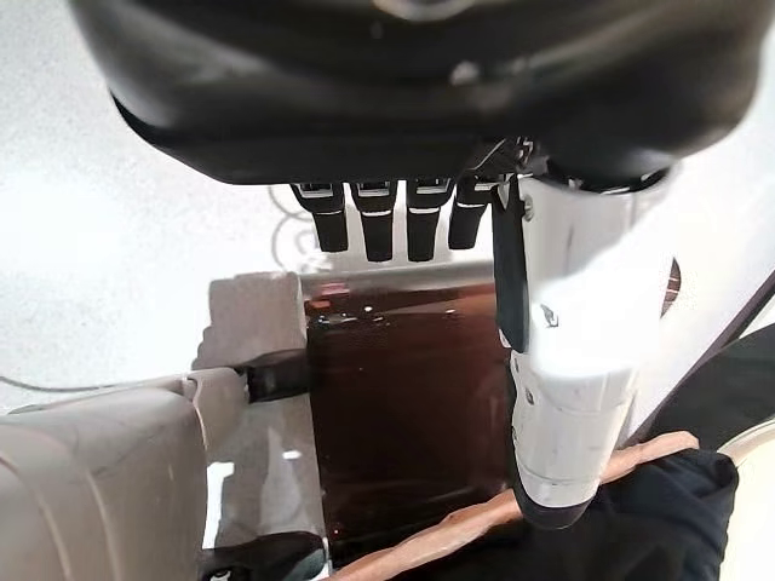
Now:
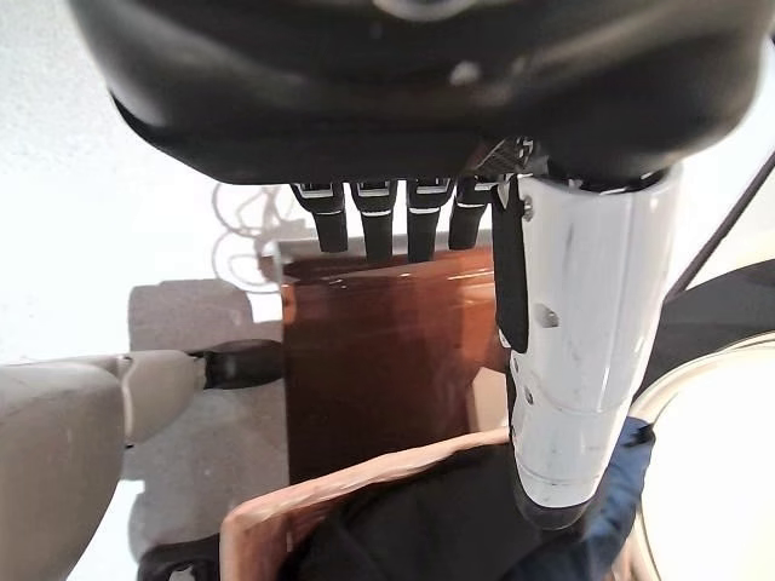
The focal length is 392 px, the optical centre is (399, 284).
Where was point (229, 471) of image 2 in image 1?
[267, 480]
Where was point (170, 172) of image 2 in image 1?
hidden
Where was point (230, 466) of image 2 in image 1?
[268, 475]
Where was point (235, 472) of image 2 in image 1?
[272, 482]
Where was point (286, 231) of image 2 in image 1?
hidden
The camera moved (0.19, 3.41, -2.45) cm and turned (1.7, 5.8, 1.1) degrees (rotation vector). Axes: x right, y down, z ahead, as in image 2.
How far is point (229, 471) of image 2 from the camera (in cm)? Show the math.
In image 1: (267, 480)
Lens distortion: small
Without the rotation = (267, 480) rotated by (-1.7, -5.8, -1.1) degrees = (223, 506)
Shift in y = 506 − 471 = 35 px
Pixels from centre = 506 − 284 = 222 px
Depth = (focal length × move down − pixels from centre × move ahead) ÷ shift = (392 × 3.41 − 222 × (-2.45)) ÷ 35 = (1336.72 − (-543.9)) ÷ 35 = 1880.62 ÷ 35 = 53.7 cm
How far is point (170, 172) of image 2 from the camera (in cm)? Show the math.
In image 1: hidden, so can't triangulate
Depth ≈ 51.0 cm
